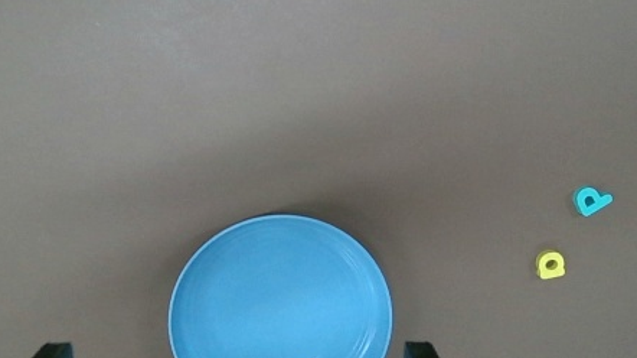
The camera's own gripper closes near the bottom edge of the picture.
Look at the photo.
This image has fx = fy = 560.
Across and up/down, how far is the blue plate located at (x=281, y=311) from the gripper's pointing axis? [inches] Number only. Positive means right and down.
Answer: +0.6, +4.7
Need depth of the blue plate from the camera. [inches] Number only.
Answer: 20.1
